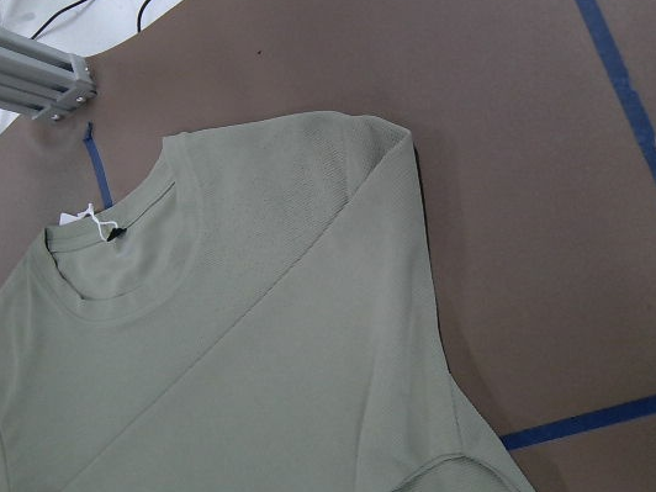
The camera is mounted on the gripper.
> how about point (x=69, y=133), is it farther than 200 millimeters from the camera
Yes
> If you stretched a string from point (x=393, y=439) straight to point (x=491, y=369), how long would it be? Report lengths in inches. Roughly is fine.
3 inches
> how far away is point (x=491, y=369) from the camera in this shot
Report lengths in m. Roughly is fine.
0.35 meters
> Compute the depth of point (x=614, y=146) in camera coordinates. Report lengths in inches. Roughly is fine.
13 inches
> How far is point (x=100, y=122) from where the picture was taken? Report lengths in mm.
516 millimeters
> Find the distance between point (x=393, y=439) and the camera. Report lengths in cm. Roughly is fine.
37 centimeters
